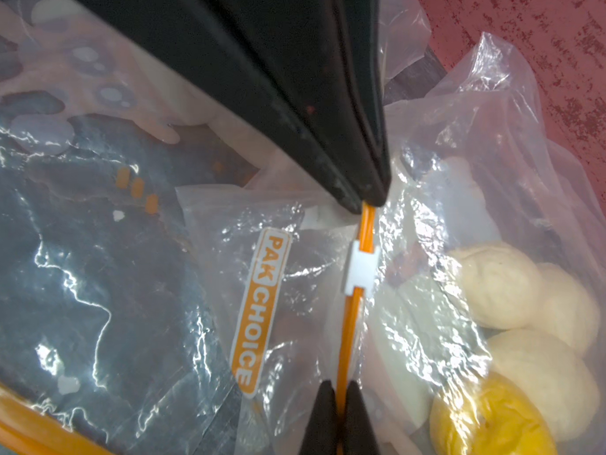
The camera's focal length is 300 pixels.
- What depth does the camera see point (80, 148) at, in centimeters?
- Depth: 18.8cm.
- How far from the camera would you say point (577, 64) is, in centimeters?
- Somewhere near 40.6cm.
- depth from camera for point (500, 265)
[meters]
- Looks like 0.231m.
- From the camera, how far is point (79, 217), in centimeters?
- The camera is 17.1cm from point (79, 217).
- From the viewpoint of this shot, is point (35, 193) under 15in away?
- yes
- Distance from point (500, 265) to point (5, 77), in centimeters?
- Estimated: 35.0cm.
